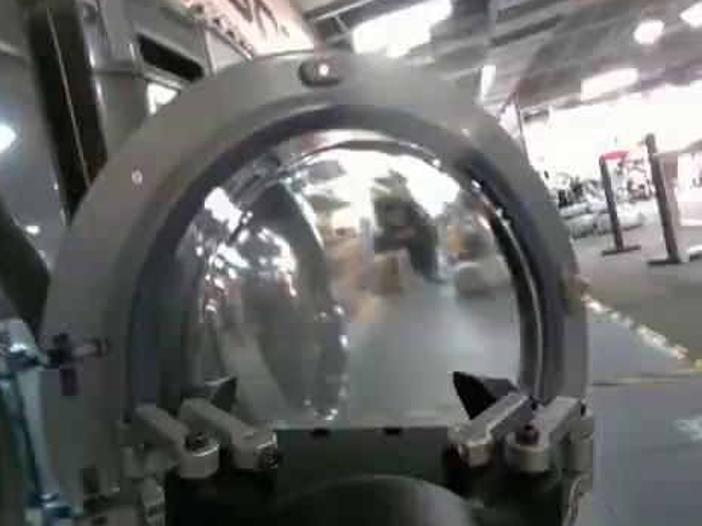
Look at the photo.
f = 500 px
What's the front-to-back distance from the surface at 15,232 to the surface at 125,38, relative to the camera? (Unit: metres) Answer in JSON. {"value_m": 0.23}
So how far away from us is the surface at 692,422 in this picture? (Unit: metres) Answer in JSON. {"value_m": 1.31}
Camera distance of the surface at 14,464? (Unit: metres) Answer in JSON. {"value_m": 0.33}
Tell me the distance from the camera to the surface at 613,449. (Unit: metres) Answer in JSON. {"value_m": 1.27}
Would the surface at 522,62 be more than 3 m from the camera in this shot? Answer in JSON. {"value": true}
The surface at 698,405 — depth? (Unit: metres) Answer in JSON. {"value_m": 1.40}
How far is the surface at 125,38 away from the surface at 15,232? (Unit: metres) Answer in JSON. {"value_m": 0.34}
